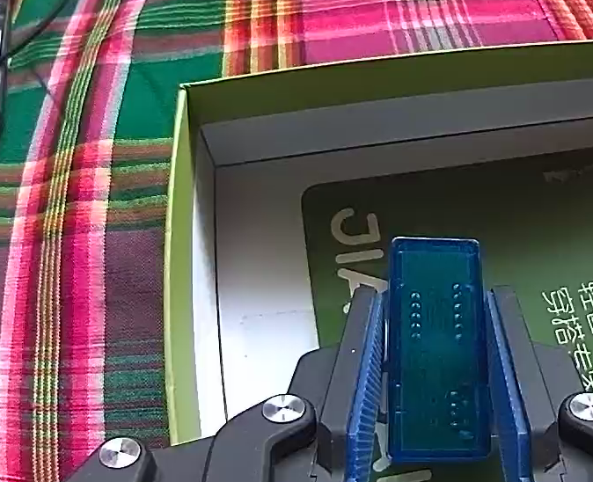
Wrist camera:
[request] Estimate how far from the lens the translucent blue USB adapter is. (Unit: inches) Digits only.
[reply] 4.4
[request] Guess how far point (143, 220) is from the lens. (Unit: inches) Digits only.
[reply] 6.3
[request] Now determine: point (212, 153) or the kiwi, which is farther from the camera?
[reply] not in this picture
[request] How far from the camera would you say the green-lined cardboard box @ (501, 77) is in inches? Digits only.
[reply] 5.4
